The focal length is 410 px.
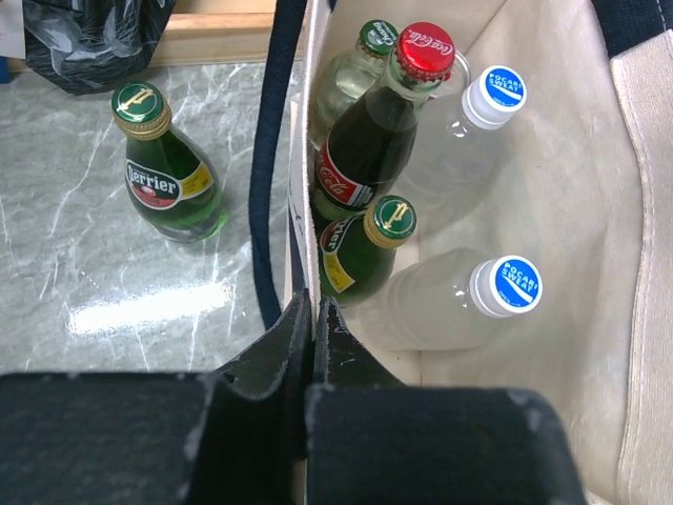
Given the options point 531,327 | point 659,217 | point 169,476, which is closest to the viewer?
point 169,476

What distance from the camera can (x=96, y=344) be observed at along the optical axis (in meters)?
0.350

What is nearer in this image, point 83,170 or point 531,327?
point 531,327

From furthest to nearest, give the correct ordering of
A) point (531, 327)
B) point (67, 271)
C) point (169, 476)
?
point (67, 271) → point (531, 327) → point (169, 476)

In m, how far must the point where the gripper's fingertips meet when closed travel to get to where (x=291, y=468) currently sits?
0.082

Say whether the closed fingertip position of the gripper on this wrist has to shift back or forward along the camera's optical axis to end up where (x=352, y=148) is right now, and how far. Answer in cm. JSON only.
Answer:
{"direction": "forward", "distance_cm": 10.1}

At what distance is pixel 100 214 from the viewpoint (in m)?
0.373

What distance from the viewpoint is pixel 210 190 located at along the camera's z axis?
1.013 feet

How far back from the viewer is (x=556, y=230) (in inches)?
10.04

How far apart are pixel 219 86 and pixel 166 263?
19.1 cm

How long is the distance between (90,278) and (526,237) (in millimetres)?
357

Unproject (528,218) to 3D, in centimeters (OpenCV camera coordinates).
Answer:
(13.4, -2.5, 28.3)

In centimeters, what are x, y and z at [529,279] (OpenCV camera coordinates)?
(9.9, 1.2, 20.8)

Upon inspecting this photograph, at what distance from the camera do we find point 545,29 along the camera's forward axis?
25.2cm

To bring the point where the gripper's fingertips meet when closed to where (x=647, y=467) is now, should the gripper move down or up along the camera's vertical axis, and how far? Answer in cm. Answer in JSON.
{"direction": "down", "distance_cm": 7.3}

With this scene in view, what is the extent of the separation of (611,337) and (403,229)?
117 millimetres

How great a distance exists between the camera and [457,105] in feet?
0.829

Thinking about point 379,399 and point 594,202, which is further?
point 594,202

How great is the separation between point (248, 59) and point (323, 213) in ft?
0.727

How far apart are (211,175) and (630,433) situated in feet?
0.953

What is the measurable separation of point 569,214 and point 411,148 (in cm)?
10.3

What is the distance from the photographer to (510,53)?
0.285m

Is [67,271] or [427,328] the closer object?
[427,328]

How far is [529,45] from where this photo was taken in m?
0.266

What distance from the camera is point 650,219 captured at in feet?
0.658

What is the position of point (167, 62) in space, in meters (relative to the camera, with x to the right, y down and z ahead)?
(-0.168, -0.194, 0.410)

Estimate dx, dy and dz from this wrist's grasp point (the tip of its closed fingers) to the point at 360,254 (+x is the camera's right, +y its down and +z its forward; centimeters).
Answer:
(2.2, -1.8, 11.2)
